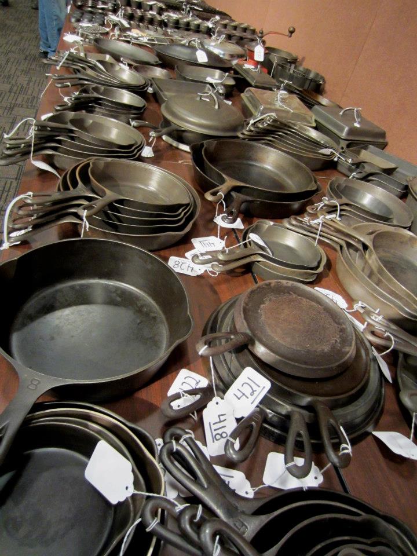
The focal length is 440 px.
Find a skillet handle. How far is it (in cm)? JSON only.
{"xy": [196, 478], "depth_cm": 47.8}
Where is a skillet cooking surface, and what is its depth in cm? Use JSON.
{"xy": [88, 330], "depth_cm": 65.0}
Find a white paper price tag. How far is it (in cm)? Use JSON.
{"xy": [110, 473], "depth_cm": 46.8}
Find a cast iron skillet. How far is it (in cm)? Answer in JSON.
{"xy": [286, 336], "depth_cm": 60.9}
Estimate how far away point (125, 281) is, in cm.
72.9
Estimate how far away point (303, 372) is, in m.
0.571
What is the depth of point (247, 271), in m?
0.838
